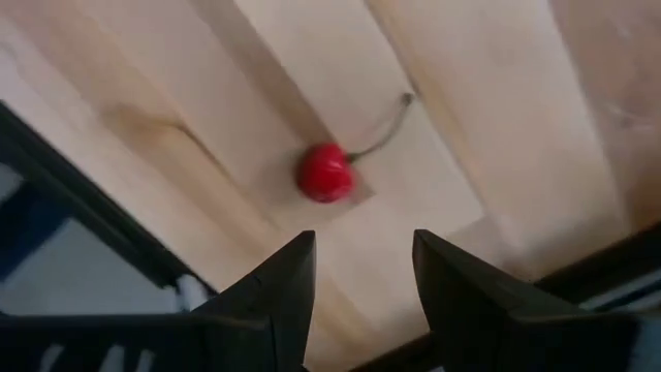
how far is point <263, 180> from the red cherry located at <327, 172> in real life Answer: 3.4 cm
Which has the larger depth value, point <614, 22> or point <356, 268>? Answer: point <356, 268>
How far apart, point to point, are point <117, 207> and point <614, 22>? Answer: 20.6 cm
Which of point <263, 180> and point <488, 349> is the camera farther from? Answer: point <263, 180>
